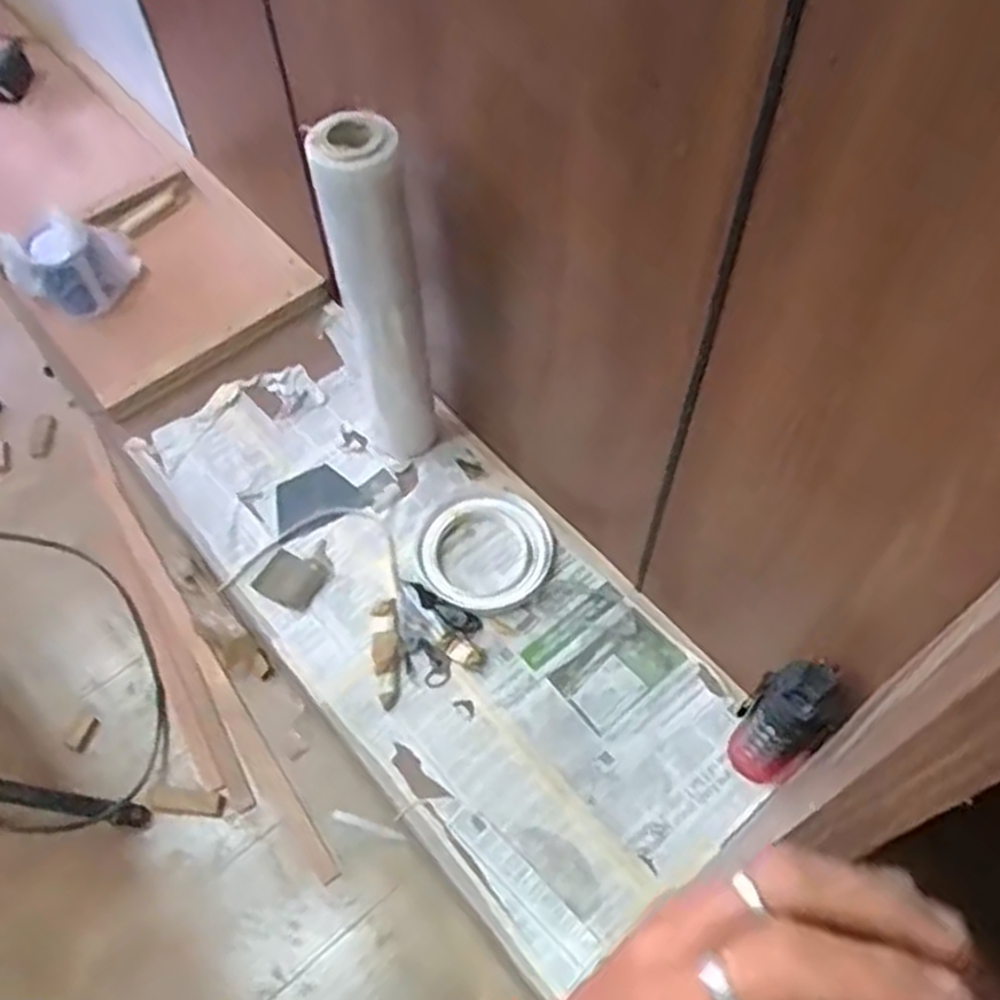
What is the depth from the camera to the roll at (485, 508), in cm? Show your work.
Opposite edges: (415, 553), (556, 553)
Physical size parallel to the image plane: about 19.4 cm
Size in the image = 556 - 415 = 141 px
Focal length: about 860 px
Distance from the camera = focal length * physical size / size in the image = 860 * 19.4 / 141 = 118.3 cm
